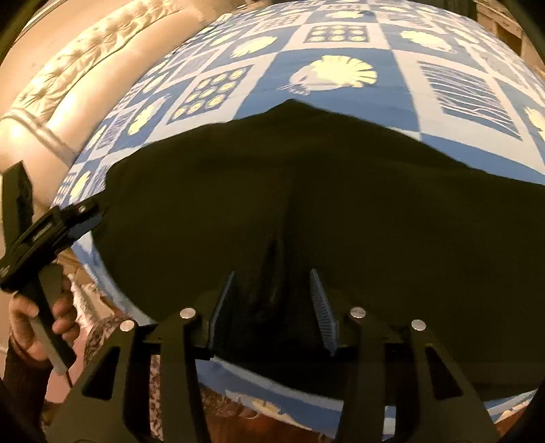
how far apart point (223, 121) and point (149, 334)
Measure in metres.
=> 0.272 m.
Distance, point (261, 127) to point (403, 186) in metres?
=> 0.148 m.
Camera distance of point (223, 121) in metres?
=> 0.264 m.
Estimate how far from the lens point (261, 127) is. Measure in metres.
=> 0.203 m.
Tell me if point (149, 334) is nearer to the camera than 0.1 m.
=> Yes.
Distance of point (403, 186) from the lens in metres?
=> 0.140 m.
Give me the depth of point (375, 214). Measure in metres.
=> 0.140 m.
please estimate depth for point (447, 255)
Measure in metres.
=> 0.109 m.
